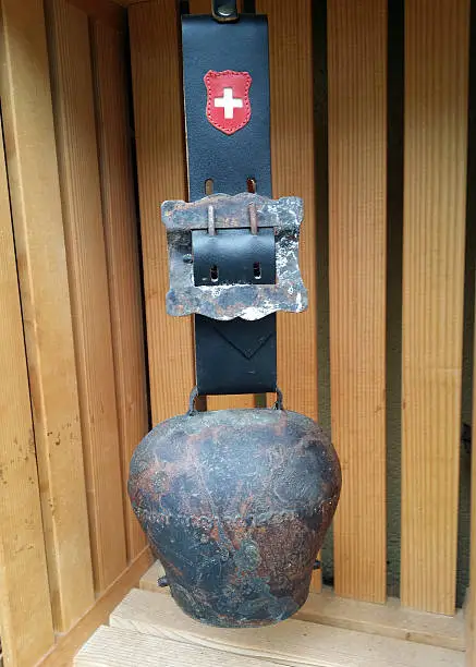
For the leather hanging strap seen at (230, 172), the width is 62 millimetres.
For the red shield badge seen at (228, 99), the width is 32 millimetres.
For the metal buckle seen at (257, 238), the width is 100 millimetres.
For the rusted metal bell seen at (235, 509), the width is 164 millimetres.
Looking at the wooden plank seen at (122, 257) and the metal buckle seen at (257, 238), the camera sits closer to the metal buckle.
